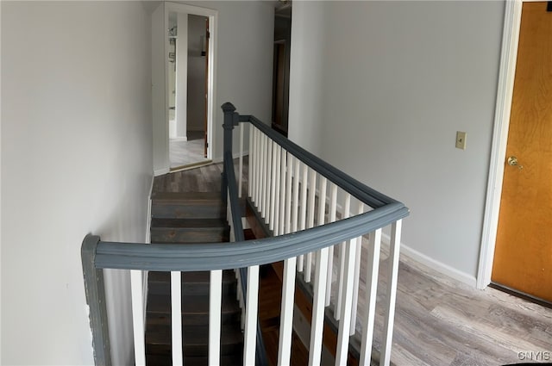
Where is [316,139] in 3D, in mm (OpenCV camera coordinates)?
(459, -503, 5082)

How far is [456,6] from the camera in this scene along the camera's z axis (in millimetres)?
3020

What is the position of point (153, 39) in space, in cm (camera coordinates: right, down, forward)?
(-146, -172, 531)

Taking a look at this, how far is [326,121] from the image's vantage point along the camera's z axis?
4.86 meters

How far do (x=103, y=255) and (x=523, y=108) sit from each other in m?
2.65

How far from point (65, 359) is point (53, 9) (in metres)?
0.99

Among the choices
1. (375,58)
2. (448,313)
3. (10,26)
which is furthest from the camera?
(375,58)

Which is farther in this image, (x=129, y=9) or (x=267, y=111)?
(x=267, y=111)

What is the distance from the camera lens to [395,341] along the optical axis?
2389 millimetres

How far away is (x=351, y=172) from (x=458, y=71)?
5.12 ft

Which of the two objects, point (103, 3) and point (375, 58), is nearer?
point (103, 3)

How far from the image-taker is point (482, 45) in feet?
9.41

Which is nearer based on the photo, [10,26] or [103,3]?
[10,26]

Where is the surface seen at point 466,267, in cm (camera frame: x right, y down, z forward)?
(133, 59, 311)

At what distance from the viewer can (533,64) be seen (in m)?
2.70

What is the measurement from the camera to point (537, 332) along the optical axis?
98.8 inches

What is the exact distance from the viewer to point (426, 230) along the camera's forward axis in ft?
11.2

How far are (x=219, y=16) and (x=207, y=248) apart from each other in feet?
17.3

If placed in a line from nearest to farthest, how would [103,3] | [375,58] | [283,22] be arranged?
[103,3] < [375,58] < [283,22]

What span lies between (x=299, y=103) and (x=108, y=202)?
11.5 ft

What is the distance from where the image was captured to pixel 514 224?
291cm

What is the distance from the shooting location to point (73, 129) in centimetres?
140

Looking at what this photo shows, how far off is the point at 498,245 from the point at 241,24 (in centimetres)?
460
